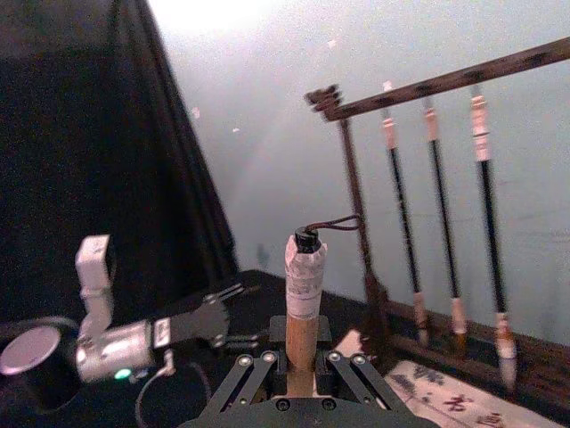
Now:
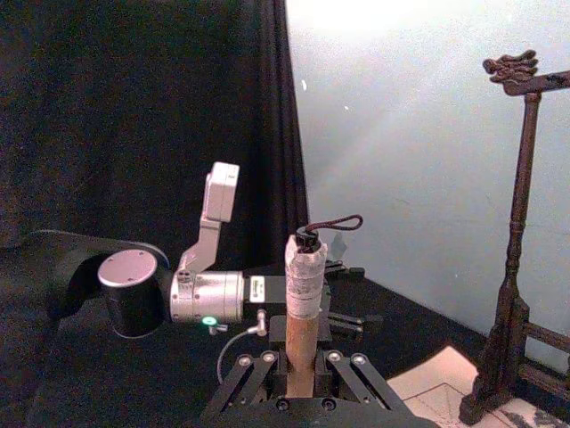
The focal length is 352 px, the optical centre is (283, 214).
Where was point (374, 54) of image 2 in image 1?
[245, 80]
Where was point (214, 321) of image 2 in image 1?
[128, 372]
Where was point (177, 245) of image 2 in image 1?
hidden
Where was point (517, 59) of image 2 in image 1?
[325, 92]
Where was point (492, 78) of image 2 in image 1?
[315, 108]
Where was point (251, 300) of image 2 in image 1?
[156, 344]
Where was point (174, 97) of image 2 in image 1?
[67, 152]
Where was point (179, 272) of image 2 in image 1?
[80, 340]
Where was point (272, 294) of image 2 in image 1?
[178, 333]
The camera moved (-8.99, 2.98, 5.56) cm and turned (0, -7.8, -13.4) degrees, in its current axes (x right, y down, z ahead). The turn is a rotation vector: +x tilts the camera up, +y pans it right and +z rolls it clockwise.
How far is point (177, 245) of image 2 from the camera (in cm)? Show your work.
Match in image 1: hidden, so can't triangulate
Depth ≈ 87.7 cm
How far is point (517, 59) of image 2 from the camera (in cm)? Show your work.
Match in image 1: (325, 92)
Lens distortion: small
With the camera's turn undone = (325, 92) rotated by (0, 7.8, 13.4) degrees = (403, 107)
Disparity in x = 403 - 517 = -114 px
Pixels from centre = 403 - 283 = 120 px
Depth = (focal length · move right - pixels from centre · move ahead) / disparity = (352 · (-8.99) - 120 · 5.56) / (-114) = (-3164.48 - 667.2) / (-114) = -3831.68 / (-114) = 33.6 cm
